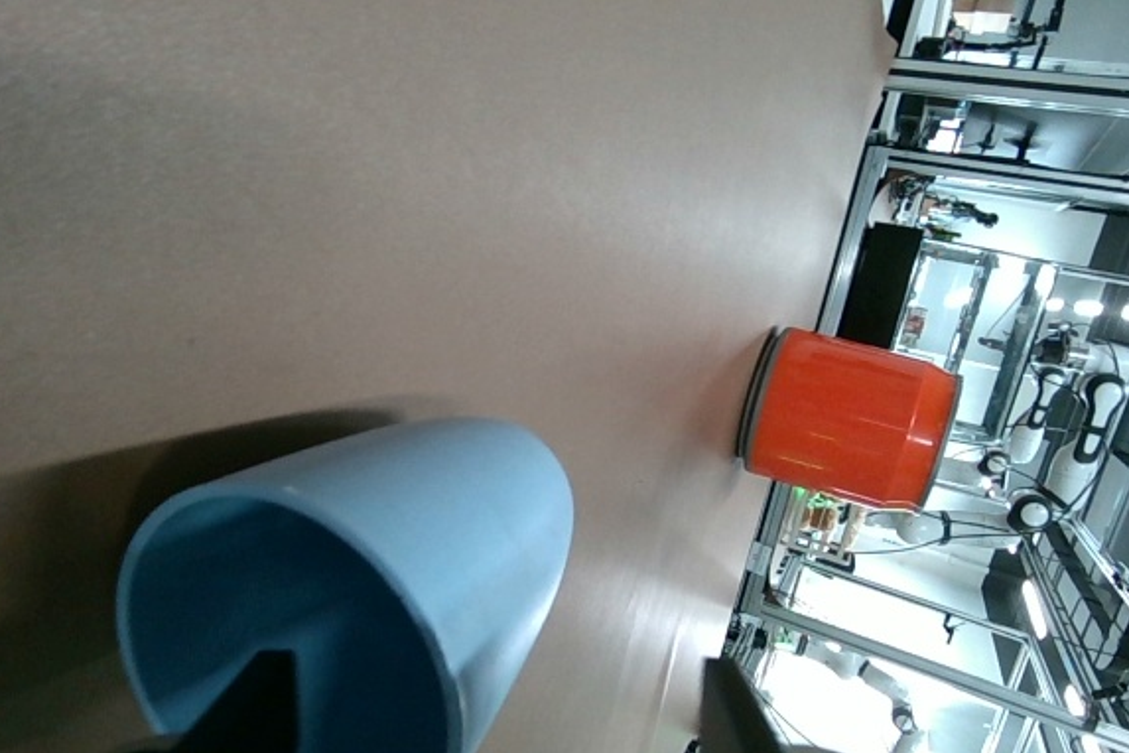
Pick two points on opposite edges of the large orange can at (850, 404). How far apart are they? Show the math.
True span ≈ 16.8 cm
Edge pixels: (826, 491), (867, 345)
Apparent span = √((867 - 826)² + (491 - 345)²) = 152 px
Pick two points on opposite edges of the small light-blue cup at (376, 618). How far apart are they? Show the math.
True span ≈ 7.7 cm
Edge pixels: (162, 507), (508, 687)
Apparent span = √((508 - 162)² + (687 - 507)²) = 390 px
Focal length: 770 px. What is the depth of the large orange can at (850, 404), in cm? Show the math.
Depth = focal length × true span / apparent span = 770 × 16.8 / 152 = 85.1 cm
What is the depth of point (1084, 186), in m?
1.666
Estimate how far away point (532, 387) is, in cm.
31.6
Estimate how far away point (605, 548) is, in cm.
48.9
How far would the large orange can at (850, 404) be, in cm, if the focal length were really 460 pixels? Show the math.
Depth = focal length × true span / apparent span = 460 × 16.8 / 152 = 50.8 cm
